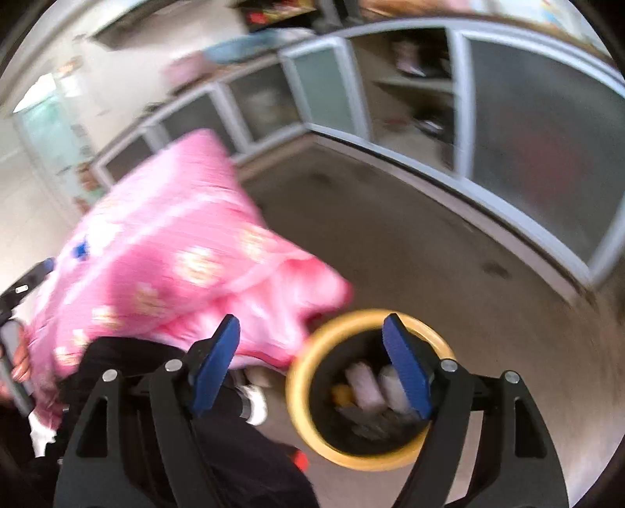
Between the spot at (373, 113) and the pink-clothed table at (164, 250), the more distant from the lens is the spot at (373, 113).
Measured from the camera, the spot at (341, 157) is 134 cm away.
The distance from the camera to the yellow-rimmed black trash bin at (301, 395) is 35 cm.
The spot at (302, 156) is at a depth of 150 cm.
Seen from the camera, the spot at (237, 197) lies at a depth of 35 cm.
